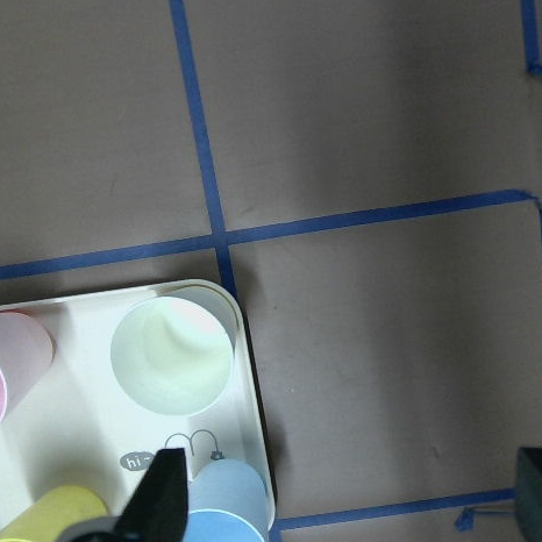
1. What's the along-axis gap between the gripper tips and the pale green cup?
239 mm
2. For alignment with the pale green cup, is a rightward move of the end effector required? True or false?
false
